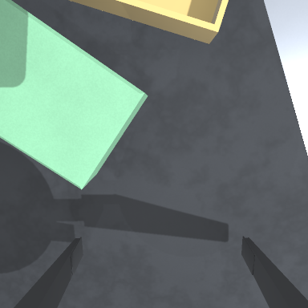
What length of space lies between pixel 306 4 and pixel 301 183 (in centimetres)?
9.4

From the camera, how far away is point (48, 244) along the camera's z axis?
15.2 cm

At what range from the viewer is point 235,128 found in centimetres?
13.6

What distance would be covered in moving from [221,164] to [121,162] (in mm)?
57

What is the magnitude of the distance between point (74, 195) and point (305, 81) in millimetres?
143

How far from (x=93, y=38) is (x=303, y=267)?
0.589ft

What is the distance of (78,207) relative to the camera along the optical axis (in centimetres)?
14.7

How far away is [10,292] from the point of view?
0.159 m

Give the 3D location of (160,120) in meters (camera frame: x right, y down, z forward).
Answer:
(0.004, -0.018, 0.136)

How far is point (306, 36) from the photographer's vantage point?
4.98 inches

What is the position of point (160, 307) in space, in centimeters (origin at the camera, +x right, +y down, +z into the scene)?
(0.4, 9.8, 15.8)

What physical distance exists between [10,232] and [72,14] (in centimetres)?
13.0

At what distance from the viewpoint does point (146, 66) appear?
131 millimetres

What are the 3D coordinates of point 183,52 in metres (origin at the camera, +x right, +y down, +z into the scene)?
(0.015, -0.053, 0.129)

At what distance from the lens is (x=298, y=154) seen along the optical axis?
137 mm

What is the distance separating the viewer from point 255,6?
4.88 inches

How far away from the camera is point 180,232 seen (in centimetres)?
14.8
